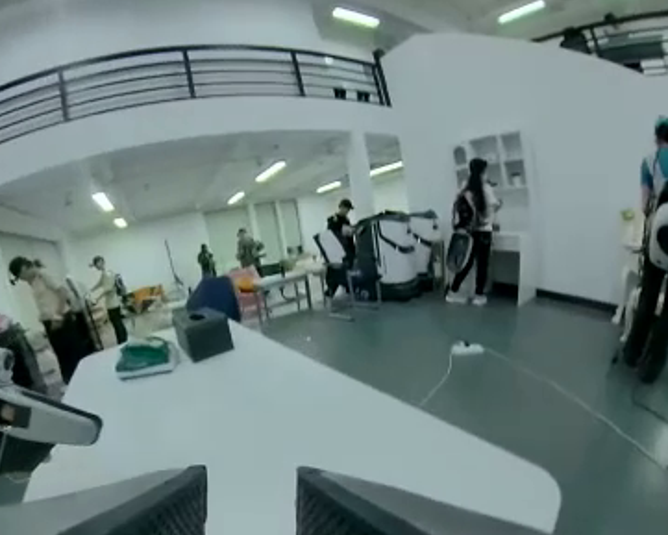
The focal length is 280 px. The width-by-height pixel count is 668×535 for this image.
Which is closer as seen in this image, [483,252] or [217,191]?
[483,252]

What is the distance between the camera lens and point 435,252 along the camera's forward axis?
3947 millimetres

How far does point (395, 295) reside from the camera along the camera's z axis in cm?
365.7

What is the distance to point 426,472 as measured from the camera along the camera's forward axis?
0.907 feet

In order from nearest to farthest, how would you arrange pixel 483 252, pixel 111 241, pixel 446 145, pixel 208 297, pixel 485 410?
pixel 485 410
pixel 208 297
pixel 483 252
pixel 446 145
pixel 111 241

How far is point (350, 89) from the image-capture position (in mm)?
4398

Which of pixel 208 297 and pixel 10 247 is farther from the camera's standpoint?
pixel 10 247

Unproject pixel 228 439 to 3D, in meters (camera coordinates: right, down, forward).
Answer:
(-0.149, 0.256, 0.344)

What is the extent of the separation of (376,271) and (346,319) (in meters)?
0.706

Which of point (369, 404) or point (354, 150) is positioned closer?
point (369, 404)

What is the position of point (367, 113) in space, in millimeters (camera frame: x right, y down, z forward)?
(591, -2382, 4372)

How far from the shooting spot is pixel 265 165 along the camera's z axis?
5.078 metres

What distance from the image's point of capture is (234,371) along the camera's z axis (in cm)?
57.5

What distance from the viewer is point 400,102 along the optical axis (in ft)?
14.750

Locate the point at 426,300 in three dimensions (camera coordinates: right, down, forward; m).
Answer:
(1.175, 0.390, 3.600)

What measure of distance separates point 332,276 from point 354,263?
40.7cm

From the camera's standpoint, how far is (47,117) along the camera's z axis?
6.684 ft

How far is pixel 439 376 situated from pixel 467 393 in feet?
0.837

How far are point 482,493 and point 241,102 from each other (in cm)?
400.9

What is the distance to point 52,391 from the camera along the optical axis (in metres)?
1.821

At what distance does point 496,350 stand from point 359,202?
2852mm

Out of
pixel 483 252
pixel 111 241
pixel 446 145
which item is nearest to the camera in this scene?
pixel 483 252

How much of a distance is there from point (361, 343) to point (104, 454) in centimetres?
236.9
